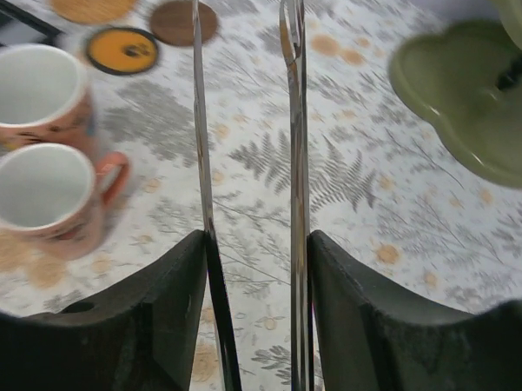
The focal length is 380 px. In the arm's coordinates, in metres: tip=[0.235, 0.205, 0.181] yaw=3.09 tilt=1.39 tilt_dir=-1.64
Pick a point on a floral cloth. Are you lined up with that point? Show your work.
Floral cloth: pixel (479, 242)
Where the gripper would land, going straight down: (231, 323)
Gap right in the picture: about 0.248 m
Gap up in the picture: about 0.085 m
Picture right, in the arm's axes = (cos(yaw), sin(yaw)) = (cos(3.09), sin(3.09)) = (-0.999, 0.052)
Picture up, in the arm's axes = (-sin(yaw), cos(yaw)) = (-0.052, -0.999)
Move = gap right * picture right + gap up * picture up = 0.248 * (-0.999, 0.052) + 0.085 * (-0.052, -0.999) = (-0.252, -0.072) m
New position = tip + move = (0.235, 0.205) + (-0.252, -0.072) = (-0.017, 0.133) m
Length of the move = sqrt((-0.252)^2 + (-0.072)^2) = 0.262 m
Lined up (within 0.02 m)? 0.262 >= 0.02, so no
